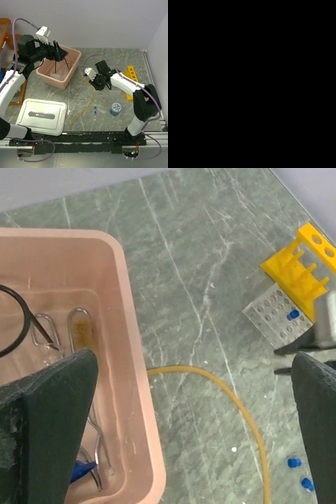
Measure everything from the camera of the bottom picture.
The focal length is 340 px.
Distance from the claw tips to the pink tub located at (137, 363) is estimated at 19.2 centimeters.
